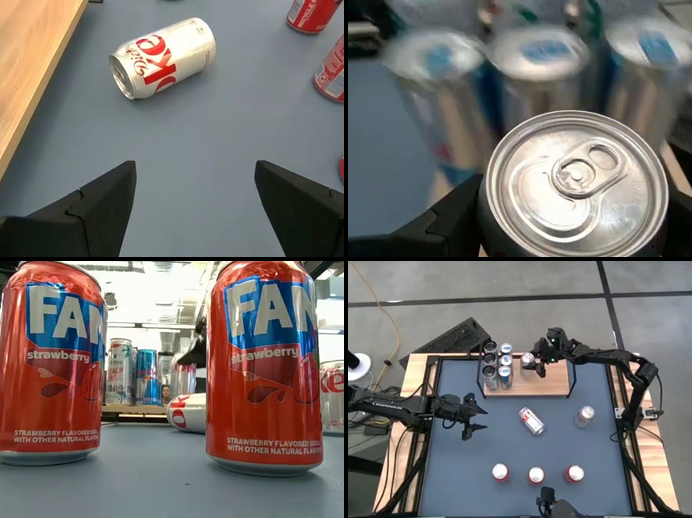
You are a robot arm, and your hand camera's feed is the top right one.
distance from fingertips to the silver canned beverage at pixel (575, 193) - 1.2 inches
